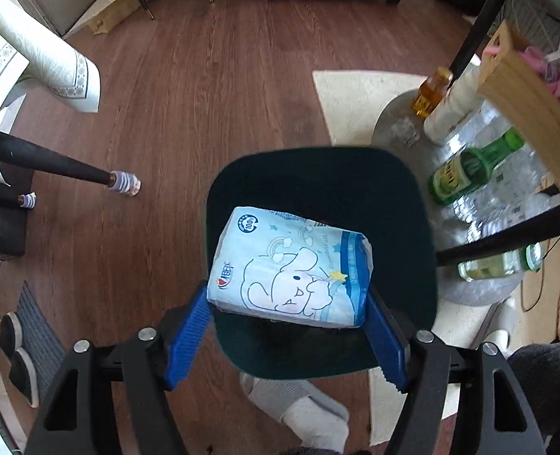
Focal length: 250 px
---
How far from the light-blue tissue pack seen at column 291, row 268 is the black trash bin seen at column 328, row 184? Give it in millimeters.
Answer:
236 mm
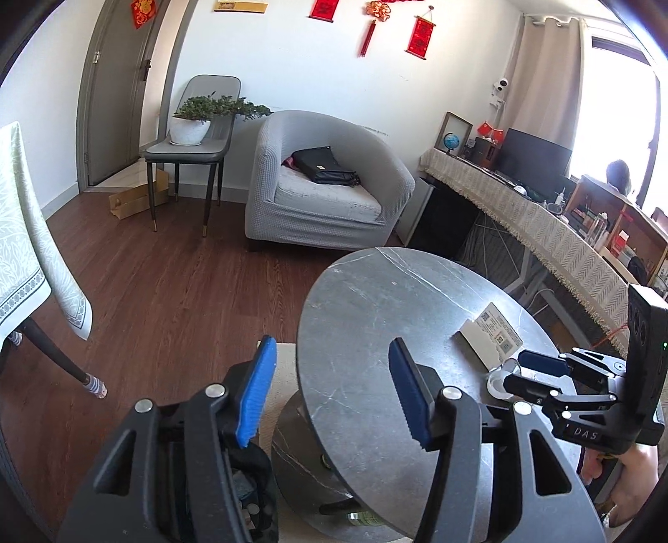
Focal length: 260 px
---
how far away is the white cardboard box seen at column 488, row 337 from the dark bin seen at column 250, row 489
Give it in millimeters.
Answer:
595 mm
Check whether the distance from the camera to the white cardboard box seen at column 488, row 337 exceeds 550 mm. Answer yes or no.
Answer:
No
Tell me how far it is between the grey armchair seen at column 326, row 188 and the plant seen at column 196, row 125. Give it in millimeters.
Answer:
718 mm
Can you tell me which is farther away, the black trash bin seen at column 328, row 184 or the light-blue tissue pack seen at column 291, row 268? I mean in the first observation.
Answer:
The black trash bin
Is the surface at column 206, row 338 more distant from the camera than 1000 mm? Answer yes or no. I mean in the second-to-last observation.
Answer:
No
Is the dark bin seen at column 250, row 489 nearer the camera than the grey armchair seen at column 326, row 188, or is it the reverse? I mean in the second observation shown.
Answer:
The dark bin
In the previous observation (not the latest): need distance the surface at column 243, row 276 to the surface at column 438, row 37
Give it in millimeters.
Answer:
1213 mm
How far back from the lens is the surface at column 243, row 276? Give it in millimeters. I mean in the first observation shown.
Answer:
108 mm
